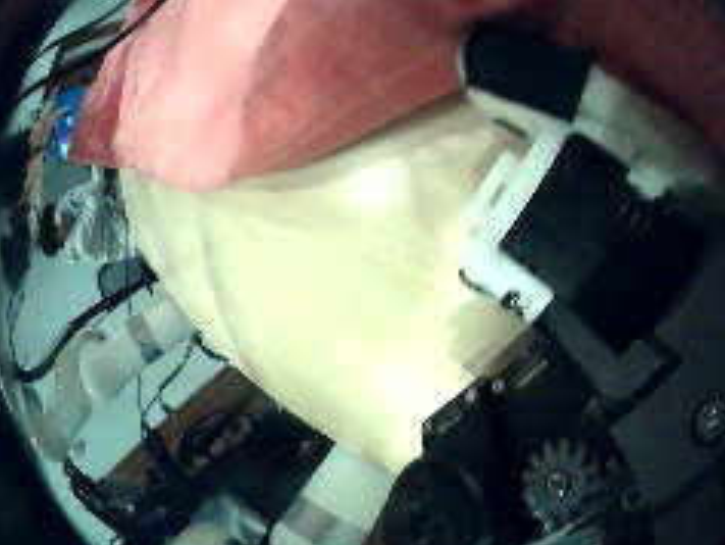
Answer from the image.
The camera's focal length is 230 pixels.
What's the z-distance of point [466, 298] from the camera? about 3.1 inches
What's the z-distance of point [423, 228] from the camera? about 3.0 inches
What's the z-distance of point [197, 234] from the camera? about 7.2 inches
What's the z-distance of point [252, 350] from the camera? about 8.9 inches
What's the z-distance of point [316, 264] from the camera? about 4.5 inches
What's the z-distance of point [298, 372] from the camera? about 7.3 inches
